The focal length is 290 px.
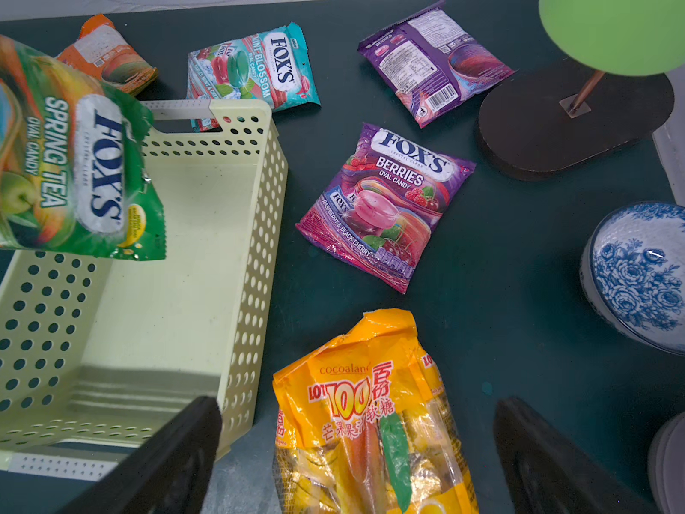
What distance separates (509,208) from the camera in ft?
1.043

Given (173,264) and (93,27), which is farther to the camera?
(93,27)

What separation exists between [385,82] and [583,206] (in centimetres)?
27.7

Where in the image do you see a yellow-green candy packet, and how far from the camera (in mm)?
(42, 168), 185 mm

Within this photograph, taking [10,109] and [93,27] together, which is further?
[93,27]

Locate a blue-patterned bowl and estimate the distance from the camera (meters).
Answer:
(665,276), 0.255 meters

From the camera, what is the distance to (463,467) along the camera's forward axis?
21.1cm

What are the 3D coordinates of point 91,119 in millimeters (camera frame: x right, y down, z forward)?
(-177, -91, 207)

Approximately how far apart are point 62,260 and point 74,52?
31.0cm

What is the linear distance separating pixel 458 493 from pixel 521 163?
296mm

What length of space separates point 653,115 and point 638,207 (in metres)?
0.157

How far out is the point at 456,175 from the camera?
315mm

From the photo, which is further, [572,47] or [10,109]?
[10,109]

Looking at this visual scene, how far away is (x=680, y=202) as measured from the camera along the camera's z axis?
30.0cm

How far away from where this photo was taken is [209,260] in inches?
12.88

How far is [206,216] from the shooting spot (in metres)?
0.346

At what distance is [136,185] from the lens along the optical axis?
0.229 meters

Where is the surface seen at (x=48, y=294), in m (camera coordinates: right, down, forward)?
(-0.287, 0.034, 0.291)

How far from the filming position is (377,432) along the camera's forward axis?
0.718 feet
